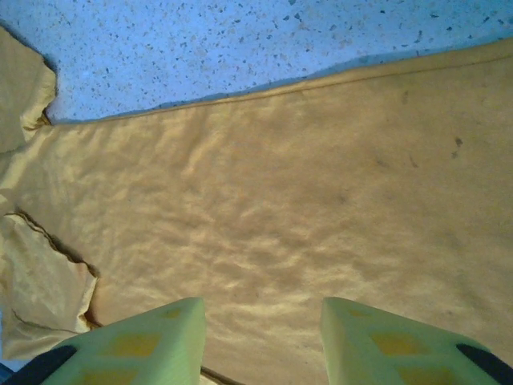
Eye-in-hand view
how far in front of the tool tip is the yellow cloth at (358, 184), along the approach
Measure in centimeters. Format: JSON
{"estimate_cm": 9.9}
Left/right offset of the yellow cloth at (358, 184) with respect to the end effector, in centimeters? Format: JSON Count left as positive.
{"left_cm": -5.7}
